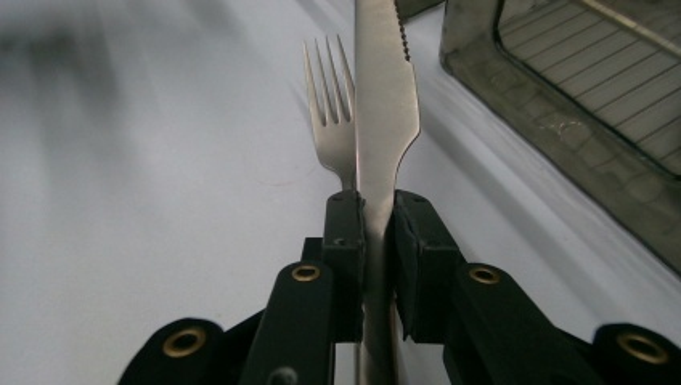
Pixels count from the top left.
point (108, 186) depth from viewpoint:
16.9 cm
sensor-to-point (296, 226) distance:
14.4 cm
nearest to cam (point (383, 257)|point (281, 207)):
point (383, 257)
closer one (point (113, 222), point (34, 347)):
point (34, 347)
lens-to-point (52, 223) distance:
16.4 cm
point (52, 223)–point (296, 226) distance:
12.0 cm
